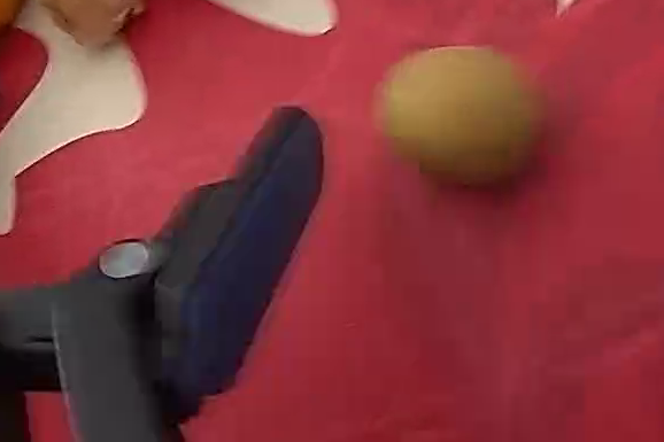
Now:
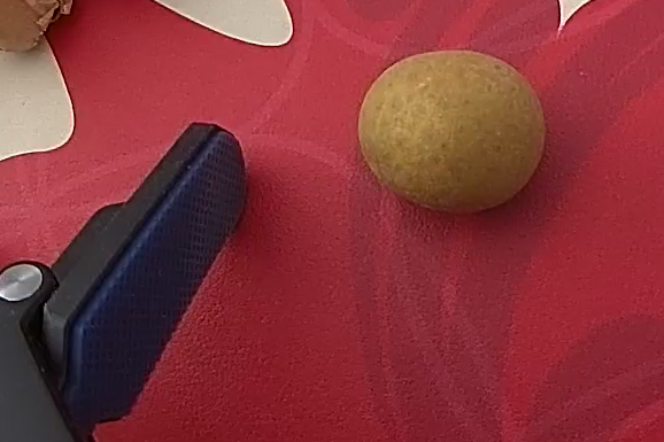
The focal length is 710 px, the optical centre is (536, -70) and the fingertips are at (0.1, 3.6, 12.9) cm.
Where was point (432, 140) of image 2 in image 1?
[438, 119]
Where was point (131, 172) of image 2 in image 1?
[198, 147]
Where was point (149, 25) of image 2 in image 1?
[211, 21]
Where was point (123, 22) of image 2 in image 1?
[188, 19]
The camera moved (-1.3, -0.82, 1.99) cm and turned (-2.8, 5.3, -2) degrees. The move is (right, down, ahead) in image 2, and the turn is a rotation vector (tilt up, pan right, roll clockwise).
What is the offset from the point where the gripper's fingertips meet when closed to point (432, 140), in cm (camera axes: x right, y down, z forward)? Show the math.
Match in image 1: (438, 119)
Lens distortion: small
Without the rotation = (438, 119) rotated by (2.8, -5.3, 2) degrees = (366, 81)
Disparity in x = 366 - 432 = -66 px
Pixels from centre = 366 - 536 = -170 px
Depth = (focal length * move right - pixels from centre * move ahead) / disparity = (710 * (-1.3) - (-170) * 1.99) / (-66) = (-923 - (-338.3)) / (-66) = -584.7 / (-66) = 8.9 cm
Right of the camera = (x - centre x) * depth / focal length = (432 - 536) * 8.9 / 710 = -1.3 cm
Down from the camera = (y - centre y) * depth / focal length = (140 - (-70)) * 8.9 / 710 = 2.6 cm
From the fingertips = (right, down, depth) - fingertips = (-1.3, 2.6, 8.9) - (0.1, 3.6, 12.9) = (-1.4, -1.0, -4.0) cm
Between the fingers? no
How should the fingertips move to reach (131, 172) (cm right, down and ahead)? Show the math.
Match in image 1: (198, 147)
Lens distortion: too large to triangulate
Depth by eye ≈ 10.9 cm
Right of the camera ≈ -7.4 cm
Down from the camera ≈ 4.4 cm
From the fingertips = (right, down, depth) - fingertips = (-7.4, 4.4, 10.9) - (0.1, 3.6, 12.9) = (-7.5, 0.8, -2.0) cm
Between the fingers? no
